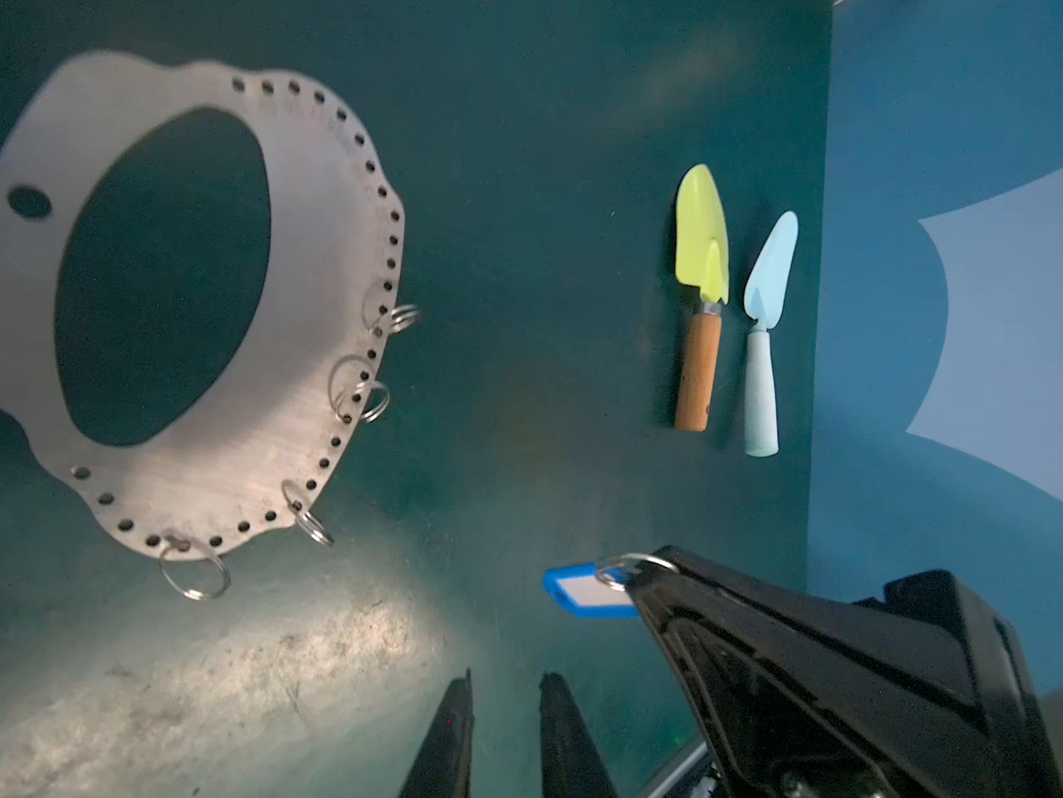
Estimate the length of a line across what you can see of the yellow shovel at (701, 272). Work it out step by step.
Actual size ≈ 18.6 cm
Endpoints: (701, 164), (701, 430)
Size in the image = 430 − 164 = 266 px
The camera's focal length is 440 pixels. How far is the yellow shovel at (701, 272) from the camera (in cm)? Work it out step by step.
Distance = focal length × actual size ÷ size in the image = 440 × 18.6 ÷ 266 = 30.8 cm
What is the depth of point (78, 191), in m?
0.134
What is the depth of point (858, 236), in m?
0.499
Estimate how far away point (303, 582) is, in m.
0.183
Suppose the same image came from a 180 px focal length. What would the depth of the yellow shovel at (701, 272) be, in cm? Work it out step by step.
Distance = focal length × actual size ÷ size in the image = 180 × 18.6 ÷ 266 = 12.6 cm
